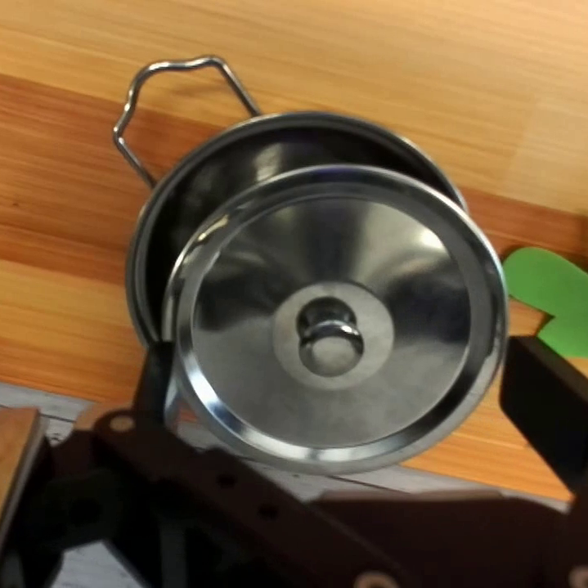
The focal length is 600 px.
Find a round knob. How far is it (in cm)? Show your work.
Location: (326, 323)
Edges: (326, 297), (334, 376)
Size in the image = √((334 - 326)² + (376 - 297)²) = 79 px
Real size ≈ 2.1 cm
Distance from the camera = focal length × real size / size in the image = 600 × 2.1 / 79 = 15.9 cm
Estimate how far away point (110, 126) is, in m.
0.183
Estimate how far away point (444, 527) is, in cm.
8.9
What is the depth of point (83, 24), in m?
0.171
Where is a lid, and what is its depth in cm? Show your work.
Location: (337, 292)
Edges: (165, 318), (506, 318)
Size in the image = 506 - 165 = 341 px
Real size ≈ 9.1 cm
Distance from the camera = focal length × real size / size in the image = 600 × 9.1 / 341 = 16.0 cm
